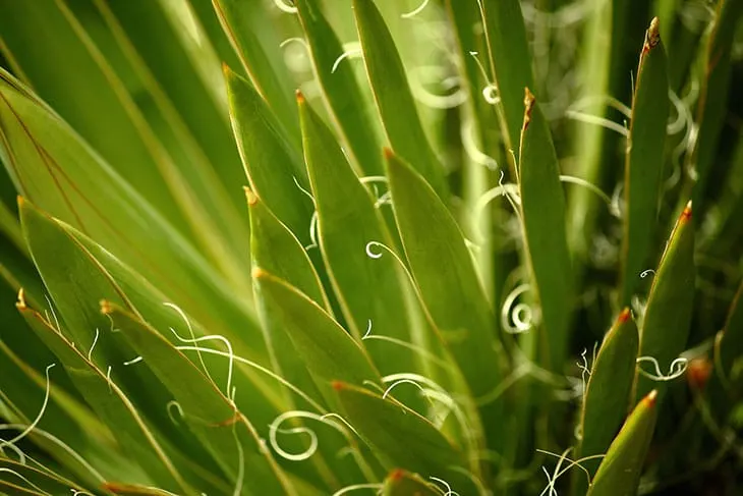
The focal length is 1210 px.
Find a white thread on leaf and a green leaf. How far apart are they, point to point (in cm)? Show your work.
White thread on leaf: at (209, 338), depth: about 43.0 cm
Green leaf: at (448, 285), depth: about 43.1 cm
Difference across the image: about 8.7 cm
Depth difference = 43.1 - 43.0 = 0.1 cm
Straight-line distance = sqrt(difference across the image^2 + depth difference^2) = sqrt(8.7^2 + 0.1^2) = 8.7 cm
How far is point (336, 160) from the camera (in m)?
0.40
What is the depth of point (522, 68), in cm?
43.7
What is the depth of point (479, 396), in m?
0.48
